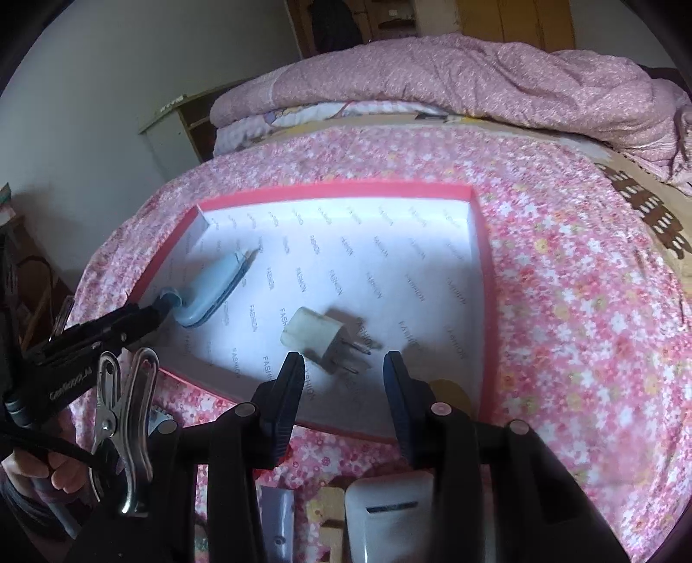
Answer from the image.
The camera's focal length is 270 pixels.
What is the direct line distance between the spot at (394, 486) and the spot at (225, 183) in cm?
42.8
The spot at (160, 192) or the spot at (394, 486), farther from camera?
spot at (160, 192)
What is the distance between the camera and the spot at (552, 286) in cm?
14.4
Which one is farther, camera-wise: the spot at (481, 356) or the spot at (225, 183)?
spot at (225, 183)
How much greater is the camera distance to the spot at (499, 130) than to the spot at (328, 372) in cm?
26.2
How far are the spot at (481, 356) and the spot at (160, 192) from each other in cm?
60.4
how far is it the spot at (328, 372) to the spot at (552, 286)
In cm, please.
16.0
